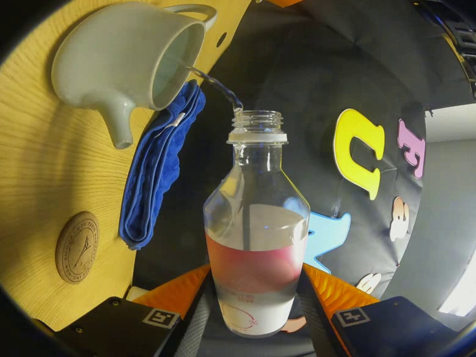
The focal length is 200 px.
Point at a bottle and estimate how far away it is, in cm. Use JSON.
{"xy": [255, 210], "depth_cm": 9.0}
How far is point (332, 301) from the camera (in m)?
0.080
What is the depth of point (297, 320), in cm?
55.6
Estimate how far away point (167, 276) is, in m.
0.434
